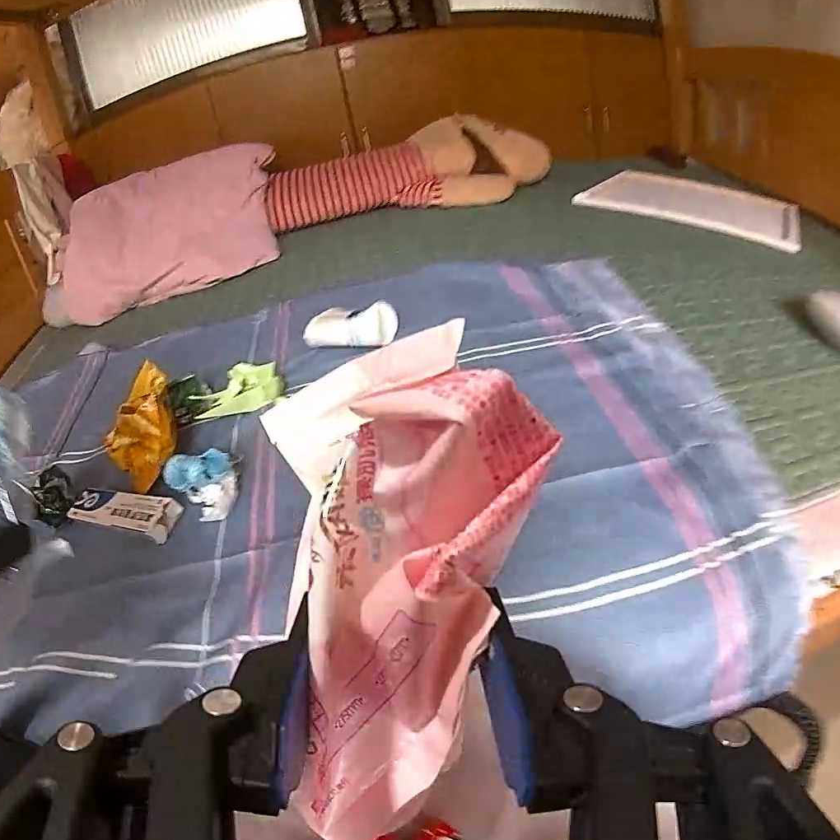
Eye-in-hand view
**If the pink wrapper located at (413,520) is struck on the side facing toward the orange wrapper located at (141,429), which way does it get knocked from the camera's view, right or left?
A) left
B) right**
B)

**If the pink wrapper located at (413,520) and the orange wrapper located at (141,429) traded places, would the pink wrapper located at (413,520) then be on the left or right of the orange wrapper located at (141,429) in the photo?
A) left
B) right**
A)

